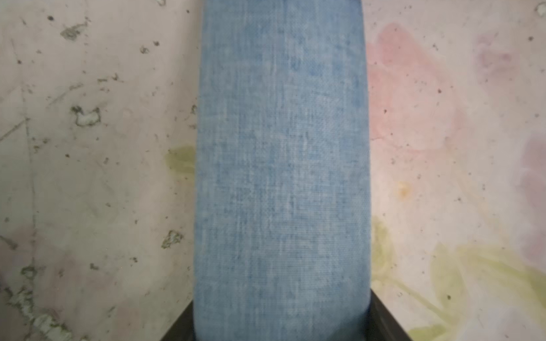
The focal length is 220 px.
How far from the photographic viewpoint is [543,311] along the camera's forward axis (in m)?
0.107

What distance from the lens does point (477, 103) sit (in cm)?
11.5

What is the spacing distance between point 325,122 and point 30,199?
5.01 inches

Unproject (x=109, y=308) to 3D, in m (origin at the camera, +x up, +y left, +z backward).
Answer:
(-0.056, 0.070, -0.098)

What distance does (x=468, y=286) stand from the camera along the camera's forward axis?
0.106m

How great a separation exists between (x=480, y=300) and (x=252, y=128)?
0.455 feet

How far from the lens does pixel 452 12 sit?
0.387 feet

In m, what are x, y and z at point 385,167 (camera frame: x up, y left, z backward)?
(0.002, -0.057, -0.109)

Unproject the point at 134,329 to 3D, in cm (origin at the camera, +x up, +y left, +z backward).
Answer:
(-6.4, 6.0, -9.8)

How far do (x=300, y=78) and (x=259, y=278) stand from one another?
0.196 feet

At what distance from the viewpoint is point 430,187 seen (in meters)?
0.110

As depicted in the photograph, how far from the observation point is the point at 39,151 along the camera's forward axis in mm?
102

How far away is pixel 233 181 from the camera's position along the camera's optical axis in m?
0.068

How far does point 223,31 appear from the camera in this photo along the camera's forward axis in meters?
0.074

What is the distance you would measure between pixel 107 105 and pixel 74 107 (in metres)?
0.014

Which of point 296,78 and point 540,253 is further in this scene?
point 540,253

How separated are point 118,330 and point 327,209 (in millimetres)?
102

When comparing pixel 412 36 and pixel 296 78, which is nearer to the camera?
pixel 296 78

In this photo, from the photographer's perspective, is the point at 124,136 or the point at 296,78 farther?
the point at 124,136

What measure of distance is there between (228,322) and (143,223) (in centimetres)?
6.1

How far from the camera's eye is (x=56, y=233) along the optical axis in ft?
0.328
